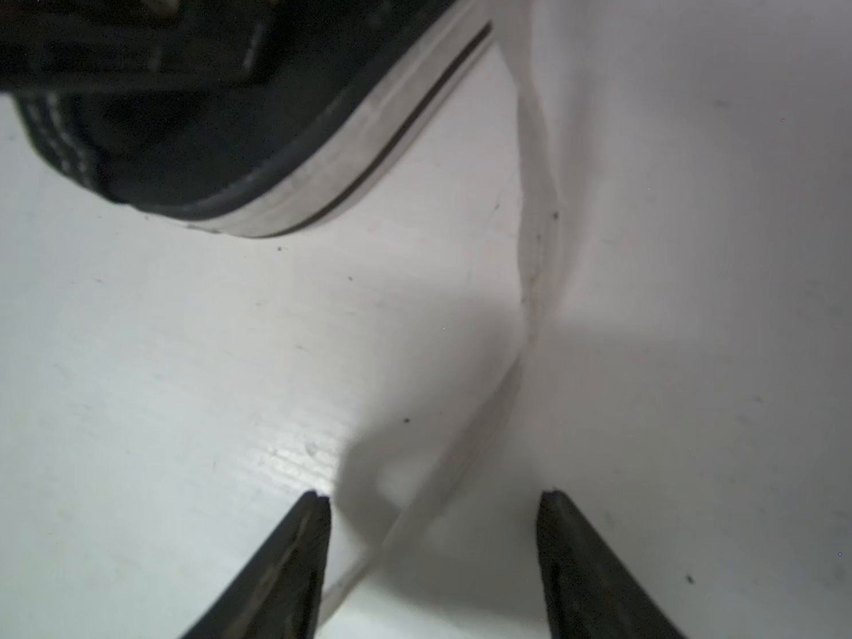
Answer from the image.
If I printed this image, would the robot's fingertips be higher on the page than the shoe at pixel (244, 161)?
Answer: no
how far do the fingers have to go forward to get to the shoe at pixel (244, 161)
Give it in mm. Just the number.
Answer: 24
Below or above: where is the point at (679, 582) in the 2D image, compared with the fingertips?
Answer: below
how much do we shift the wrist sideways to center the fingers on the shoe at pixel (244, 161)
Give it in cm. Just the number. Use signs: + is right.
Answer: -4.0
